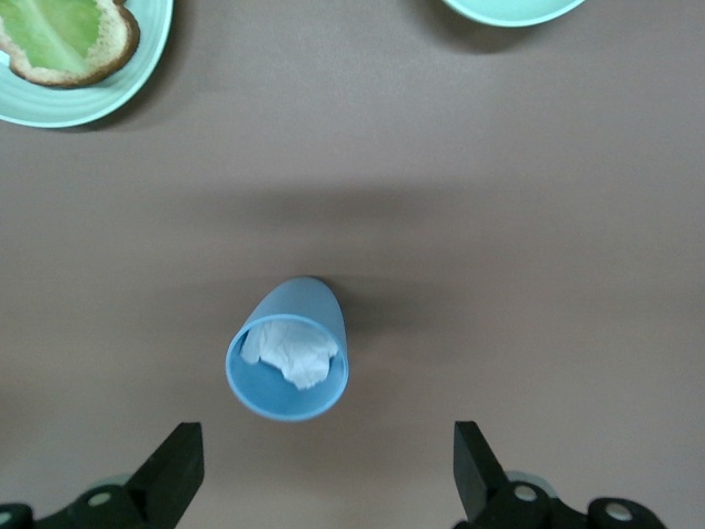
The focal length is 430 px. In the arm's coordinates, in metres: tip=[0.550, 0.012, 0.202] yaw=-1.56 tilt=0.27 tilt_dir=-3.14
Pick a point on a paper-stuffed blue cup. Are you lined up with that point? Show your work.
Paper-stuffed blue cup: pixel (300, 311)
Spot straight below the gripper: (343, 256)
Offset right in the picture ≈ -0.026 m
Offset up in the picture ≈ -0.006 m
Picture right, in the arm's axes = (cos(yaw), sin(yaw)) = (cos(-1.56), sin(-1.56)) = (0.011, -1.000)
Picture up, in the arm's axes = (-sin(yaw), cos(yaw)) = (1.000, 0.011)
Move = offset right × picture right + offset up × picture up = -0.026 × (0.011, -1.000) + (-0.006) × (1.000, 0.011) = (-0.006, 0.026) m
New position = tip + move = (0.550, 0.012) + (-0.006, 0.026) = (0.544, 0.038) m
Length of the move = √((-0.006)² + 0.026²) = 0.027 m
Lined up (within 0.02 m)? 0.027 ≥ 0.02, so no
